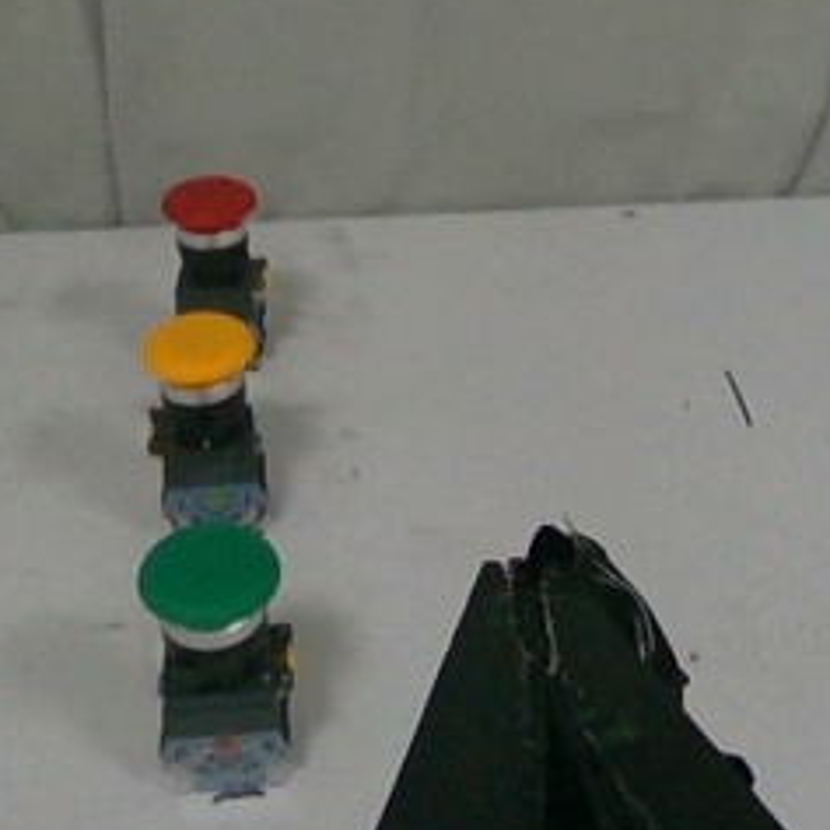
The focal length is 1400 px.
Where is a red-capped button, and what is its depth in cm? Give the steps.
Position in the image: (201, 204)
Opposite edges: (162, 204), (253, 204)
Span in the image = 253 - 162 = 91 px
True span ~ 3.6 cm
Distance from the camera = focal length * true span / span in the image = 1400 * 3.6 / 91 = 55.4 cm
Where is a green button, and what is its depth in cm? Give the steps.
Position in the image: (208, 576)
Opposite edges: (148, 606), (267, 546)
Span in the image = sqrt((267 - 148)**2 + (606 - 546)**2) = 133 px
True span ~ 3.6 cm
Distance from the camera = focal length * true span / span in the image = 1400 * 3.6 / 133 = 37.9 cm
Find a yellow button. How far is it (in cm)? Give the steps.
Position in the image: (201, 348)
Opposite edges: (145, 350), (253, 350)
Span in the image = 253 - 145 = 108 px
True span ~ 3.6 cm
Distance from the camera = focal length * true span / span in the image = 1400 * 3.6 / 108 = 46.7 cm
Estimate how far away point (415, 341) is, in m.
0.598
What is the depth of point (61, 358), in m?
0.595
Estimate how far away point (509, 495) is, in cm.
51.2
